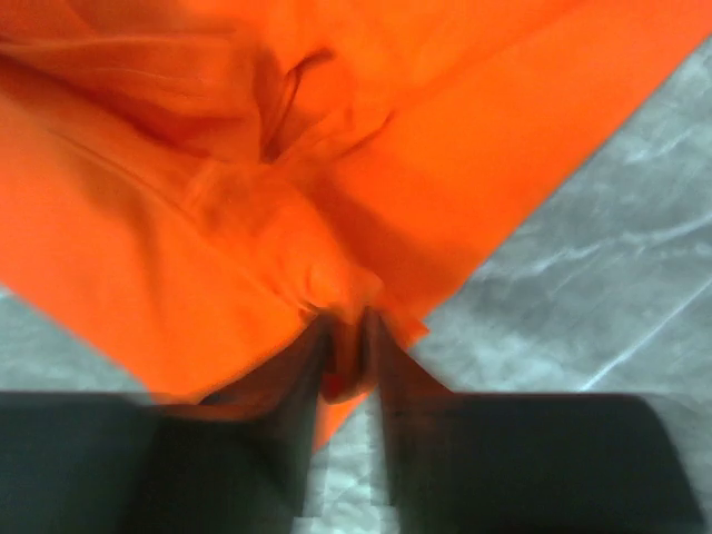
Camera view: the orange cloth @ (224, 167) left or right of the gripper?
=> Left.
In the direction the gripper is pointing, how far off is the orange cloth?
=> About 0.068 m.
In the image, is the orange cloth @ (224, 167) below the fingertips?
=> No.
